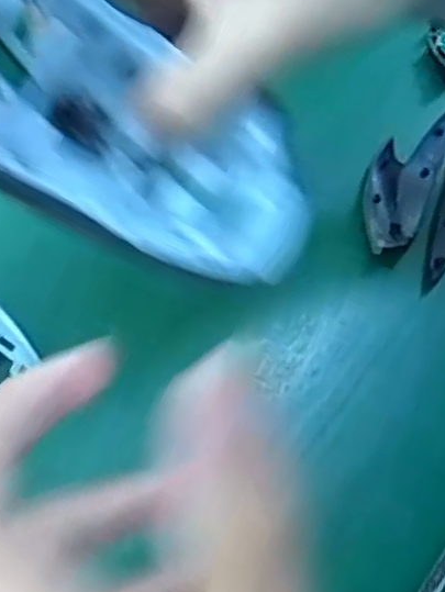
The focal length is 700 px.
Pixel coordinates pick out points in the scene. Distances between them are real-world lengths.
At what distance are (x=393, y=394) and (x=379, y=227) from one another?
0.080m

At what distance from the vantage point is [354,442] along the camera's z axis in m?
0.330

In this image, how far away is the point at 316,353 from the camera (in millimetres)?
338

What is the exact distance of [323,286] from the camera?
0.349 m

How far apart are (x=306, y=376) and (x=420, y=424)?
0.059 metres

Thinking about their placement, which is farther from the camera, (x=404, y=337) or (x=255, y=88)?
(x=404, y=337)

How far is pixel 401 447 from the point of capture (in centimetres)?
33.4

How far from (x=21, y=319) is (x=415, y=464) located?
7.61 inches

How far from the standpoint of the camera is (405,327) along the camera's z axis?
348mm

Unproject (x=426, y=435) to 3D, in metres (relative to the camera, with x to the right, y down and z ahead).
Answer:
(0.095, 0.065, 0.337)

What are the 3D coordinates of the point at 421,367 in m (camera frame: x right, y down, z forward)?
(0.096, 0.034, 0.346)

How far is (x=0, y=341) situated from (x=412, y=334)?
19.5cm

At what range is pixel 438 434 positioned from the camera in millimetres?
338

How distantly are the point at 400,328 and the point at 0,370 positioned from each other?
0.191 meters

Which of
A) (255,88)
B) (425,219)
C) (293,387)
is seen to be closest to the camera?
(255,88)

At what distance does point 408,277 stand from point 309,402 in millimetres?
84

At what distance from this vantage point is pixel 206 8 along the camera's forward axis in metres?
0.197

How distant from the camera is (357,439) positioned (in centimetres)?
33.1

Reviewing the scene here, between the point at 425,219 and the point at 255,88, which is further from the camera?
the point at 425,219

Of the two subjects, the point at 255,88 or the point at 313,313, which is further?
the point at 313,313

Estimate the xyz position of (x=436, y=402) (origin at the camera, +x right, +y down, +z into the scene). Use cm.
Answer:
(10.2, 5.0, 34.3)

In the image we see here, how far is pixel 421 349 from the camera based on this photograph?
1.140 ft

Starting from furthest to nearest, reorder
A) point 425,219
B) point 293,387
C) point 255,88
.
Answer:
point 425,219 > point 293,387 > point 255,88
